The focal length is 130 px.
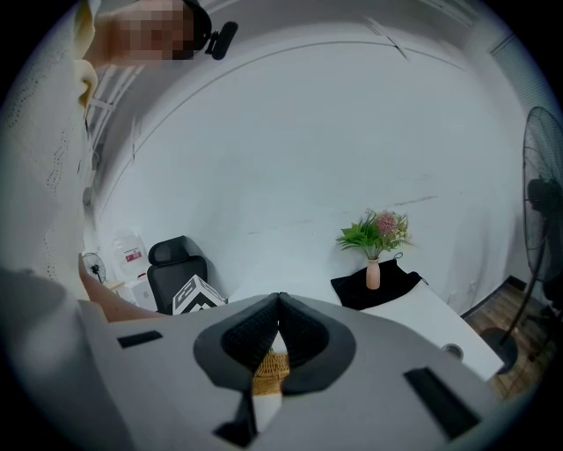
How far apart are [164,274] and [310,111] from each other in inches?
50.31

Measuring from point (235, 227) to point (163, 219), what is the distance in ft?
2.197

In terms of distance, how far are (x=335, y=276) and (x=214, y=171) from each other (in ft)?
2.736

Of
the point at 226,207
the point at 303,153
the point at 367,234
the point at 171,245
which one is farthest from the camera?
the point at 171,245

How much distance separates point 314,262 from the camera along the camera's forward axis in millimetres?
607

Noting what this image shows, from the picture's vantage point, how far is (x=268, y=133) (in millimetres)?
563

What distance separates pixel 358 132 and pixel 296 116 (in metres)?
0.299

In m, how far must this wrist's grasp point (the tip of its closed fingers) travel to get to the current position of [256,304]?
0.019

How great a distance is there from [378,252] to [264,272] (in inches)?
21.05

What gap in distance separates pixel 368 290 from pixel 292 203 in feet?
1.601

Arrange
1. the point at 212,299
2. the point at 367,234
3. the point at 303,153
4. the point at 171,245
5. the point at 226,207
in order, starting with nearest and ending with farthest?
the point at 212,299
the point at 367,234
the point at 303,153
the point at 226,207
the point at 171,245

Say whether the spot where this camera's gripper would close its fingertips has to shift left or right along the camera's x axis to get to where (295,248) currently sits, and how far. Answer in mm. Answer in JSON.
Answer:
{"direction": "right", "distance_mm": 74}

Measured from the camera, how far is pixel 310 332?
0.070 m

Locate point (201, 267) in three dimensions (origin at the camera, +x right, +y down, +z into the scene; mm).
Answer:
(-479, 241, 707)

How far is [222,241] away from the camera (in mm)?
703

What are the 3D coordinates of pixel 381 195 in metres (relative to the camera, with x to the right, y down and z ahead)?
(0.442, -0.141, 0.496)

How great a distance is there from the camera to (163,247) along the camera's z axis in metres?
0.718

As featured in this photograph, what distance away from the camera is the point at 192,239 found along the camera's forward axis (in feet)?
2.482

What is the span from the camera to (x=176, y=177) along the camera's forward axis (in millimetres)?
725

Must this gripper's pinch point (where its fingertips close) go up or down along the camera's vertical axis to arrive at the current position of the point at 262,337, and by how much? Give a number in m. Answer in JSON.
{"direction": "down", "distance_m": 0.030}

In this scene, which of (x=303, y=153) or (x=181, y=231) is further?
(x=181, y=231)

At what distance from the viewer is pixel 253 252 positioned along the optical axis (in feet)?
2.190

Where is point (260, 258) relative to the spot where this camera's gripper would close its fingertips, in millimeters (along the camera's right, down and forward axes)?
(-96, 108, 557)

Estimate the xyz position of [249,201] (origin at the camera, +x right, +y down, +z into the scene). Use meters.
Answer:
(-0.155, -0.126, 0.634)

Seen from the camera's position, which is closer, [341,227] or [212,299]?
[212,299]

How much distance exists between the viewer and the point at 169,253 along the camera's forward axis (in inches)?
28.03
